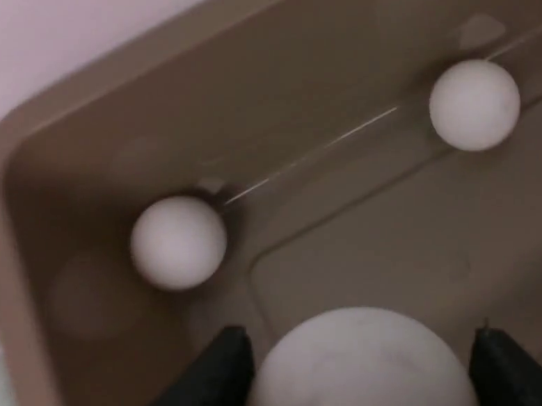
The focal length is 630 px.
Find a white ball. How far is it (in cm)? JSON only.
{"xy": [474, 97], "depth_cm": 27.4}
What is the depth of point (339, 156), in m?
0.301
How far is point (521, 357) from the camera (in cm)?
10.1
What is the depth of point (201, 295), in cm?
28.6
